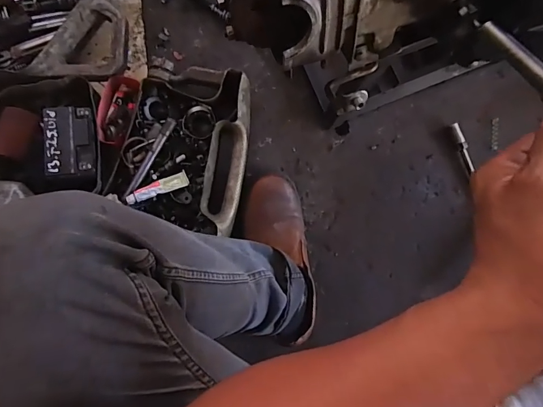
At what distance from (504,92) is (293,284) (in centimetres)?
53.6

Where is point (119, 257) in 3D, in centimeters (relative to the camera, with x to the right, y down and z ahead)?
(-11.2, 3.9, 27.4)

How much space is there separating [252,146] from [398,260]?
1.083 feet

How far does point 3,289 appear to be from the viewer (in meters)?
0.224

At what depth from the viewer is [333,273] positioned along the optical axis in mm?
699

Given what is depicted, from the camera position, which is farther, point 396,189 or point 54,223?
point 396,189

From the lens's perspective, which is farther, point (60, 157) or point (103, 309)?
point (60, 157)

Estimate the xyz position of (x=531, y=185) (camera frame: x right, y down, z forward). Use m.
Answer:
(0.128, -0.010, 0.198)

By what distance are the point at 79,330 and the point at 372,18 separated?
31.3 cm

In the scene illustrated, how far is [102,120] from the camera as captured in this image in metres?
0.637

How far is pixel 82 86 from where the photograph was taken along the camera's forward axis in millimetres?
627

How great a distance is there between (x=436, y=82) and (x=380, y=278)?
0.379 m

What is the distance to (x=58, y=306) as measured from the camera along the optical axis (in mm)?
228

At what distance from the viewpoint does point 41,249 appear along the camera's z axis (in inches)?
9.15

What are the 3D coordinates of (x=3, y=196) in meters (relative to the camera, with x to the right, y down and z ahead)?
(-0.379, -0.010, 0.507)

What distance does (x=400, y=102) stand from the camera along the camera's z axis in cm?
71.5

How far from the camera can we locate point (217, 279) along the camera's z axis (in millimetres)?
375

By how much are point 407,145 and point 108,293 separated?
0.596 metres

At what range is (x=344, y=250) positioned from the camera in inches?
27.59

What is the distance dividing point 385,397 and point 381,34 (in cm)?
26.8

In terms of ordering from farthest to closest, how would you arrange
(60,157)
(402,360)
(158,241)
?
(60,157) → (158,241) → (402,360)

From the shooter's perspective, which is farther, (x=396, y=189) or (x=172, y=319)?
(x=396, y=189)

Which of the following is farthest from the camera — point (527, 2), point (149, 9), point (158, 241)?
point (149, 9)
